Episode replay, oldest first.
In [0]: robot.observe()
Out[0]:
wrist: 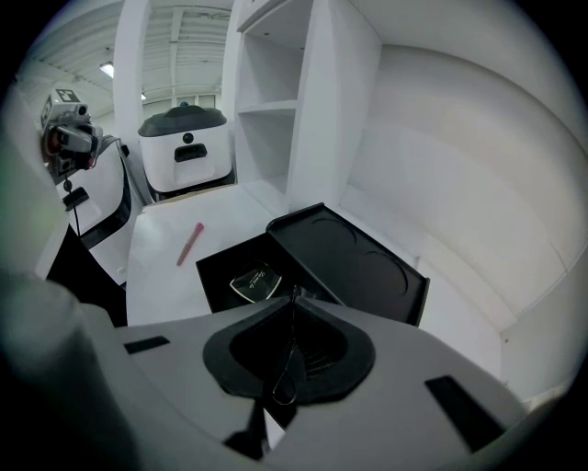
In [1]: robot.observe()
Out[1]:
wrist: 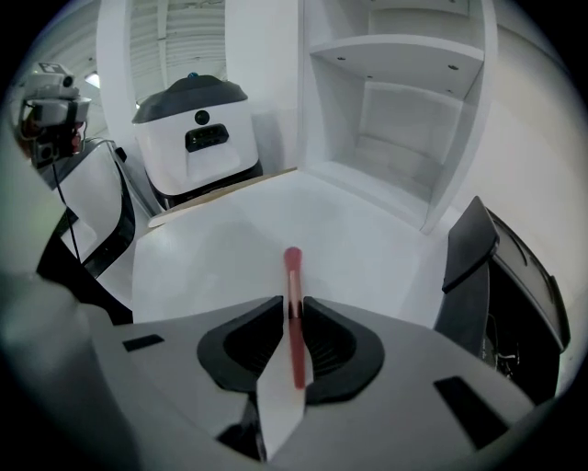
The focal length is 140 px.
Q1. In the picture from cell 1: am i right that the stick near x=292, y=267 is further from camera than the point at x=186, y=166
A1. no

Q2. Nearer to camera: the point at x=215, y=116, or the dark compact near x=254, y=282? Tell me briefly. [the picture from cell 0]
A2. The dark compact near x=254, y=282, it seems.

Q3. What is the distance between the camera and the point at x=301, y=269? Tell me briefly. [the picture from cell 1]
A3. Somewhere near 13.5 centimeters.

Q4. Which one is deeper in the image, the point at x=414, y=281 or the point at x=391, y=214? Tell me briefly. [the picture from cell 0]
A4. The point at x=391, y=214.

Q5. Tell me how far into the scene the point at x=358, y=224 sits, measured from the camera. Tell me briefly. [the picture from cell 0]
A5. About 38.9 centimeters.

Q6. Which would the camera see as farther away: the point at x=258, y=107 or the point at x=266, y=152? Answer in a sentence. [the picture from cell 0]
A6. That would be the point at x=266, y=152.

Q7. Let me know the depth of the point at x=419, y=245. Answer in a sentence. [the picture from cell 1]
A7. It's roughly 15.2 centimeters from the lens.

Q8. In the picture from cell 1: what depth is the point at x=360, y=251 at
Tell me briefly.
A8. 14.9 centimeters, roughly.

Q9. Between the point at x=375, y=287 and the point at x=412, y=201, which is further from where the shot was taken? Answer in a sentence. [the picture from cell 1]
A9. The point at x=412, y=201, it's more distant.

